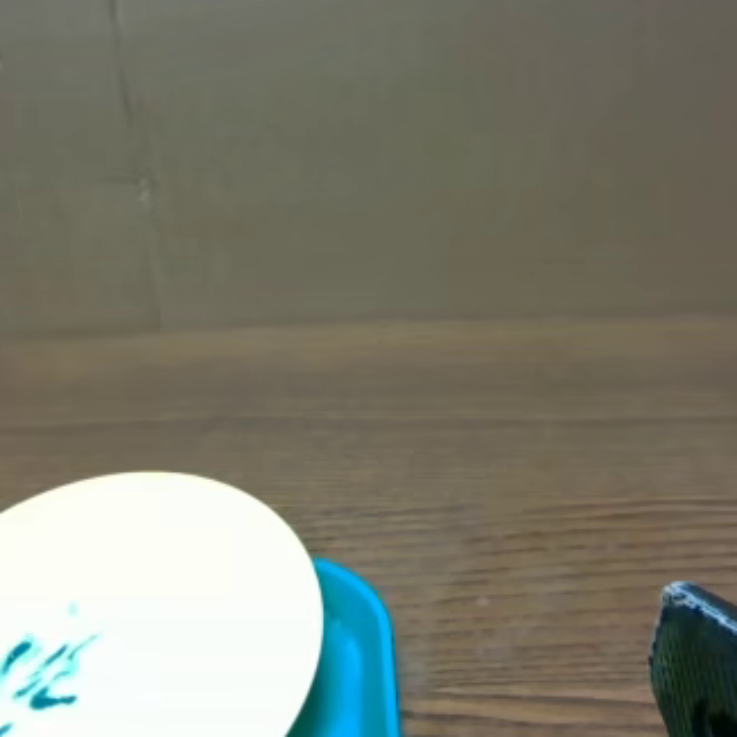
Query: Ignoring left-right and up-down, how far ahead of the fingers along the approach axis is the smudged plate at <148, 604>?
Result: About 179 mm.
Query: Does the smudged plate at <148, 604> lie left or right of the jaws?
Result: Left.
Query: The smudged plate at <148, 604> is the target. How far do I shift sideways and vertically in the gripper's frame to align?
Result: 69 mm to the left / 167 mm down.
